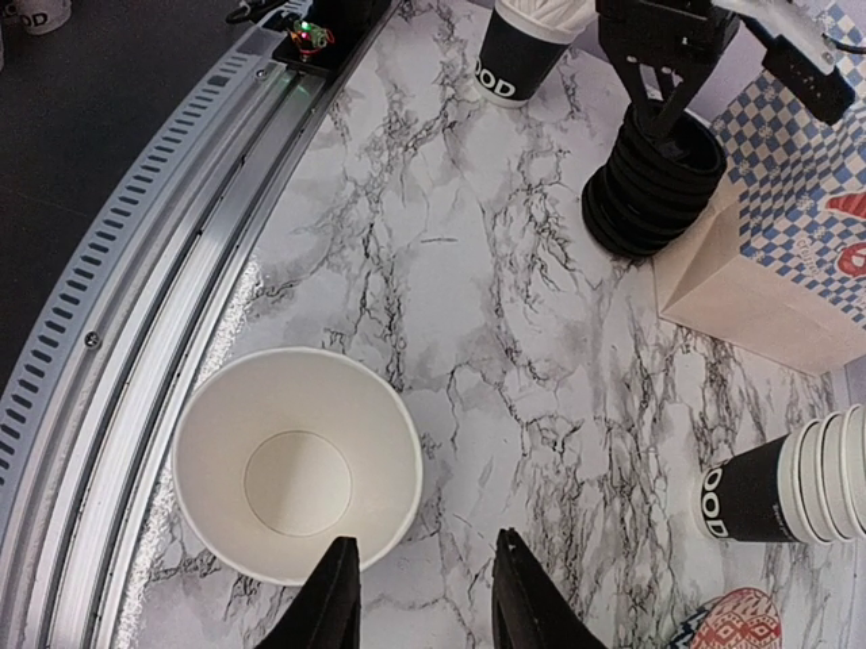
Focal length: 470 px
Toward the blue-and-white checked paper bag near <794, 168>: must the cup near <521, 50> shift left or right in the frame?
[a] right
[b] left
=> a
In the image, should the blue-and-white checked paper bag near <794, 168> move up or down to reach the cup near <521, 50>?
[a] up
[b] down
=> a
